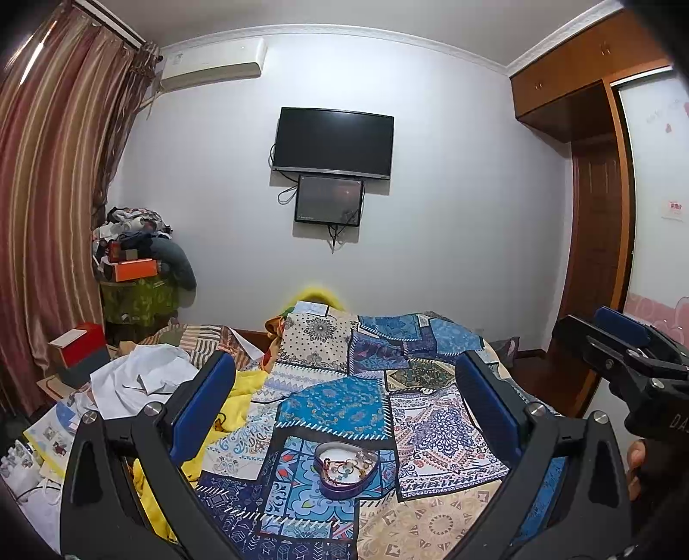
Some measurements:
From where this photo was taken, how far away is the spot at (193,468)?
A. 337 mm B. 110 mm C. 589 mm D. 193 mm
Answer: A
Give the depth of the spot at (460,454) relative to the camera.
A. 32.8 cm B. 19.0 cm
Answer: A
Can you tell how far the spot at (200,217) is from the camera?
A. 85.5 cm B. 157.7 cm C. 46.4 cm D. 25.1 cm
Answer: B
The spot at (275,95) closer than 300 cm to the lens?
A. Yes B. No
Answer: A
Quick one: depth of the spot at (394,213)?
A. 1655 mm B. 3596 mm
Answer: A
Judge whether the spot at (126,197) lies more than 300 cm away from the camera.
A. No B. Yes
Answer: A
